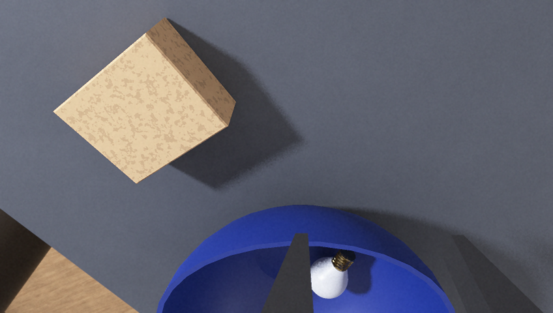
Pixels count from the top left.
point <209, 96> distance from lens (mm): 172
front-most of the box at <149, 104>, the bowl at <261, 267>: box
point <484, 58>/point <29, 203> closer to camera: point <484, 58>
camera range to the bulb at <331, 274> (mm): 237
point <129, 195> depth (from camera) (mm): 241
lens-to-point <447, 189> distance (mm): 225
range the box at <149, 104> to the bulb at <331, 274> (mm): 155
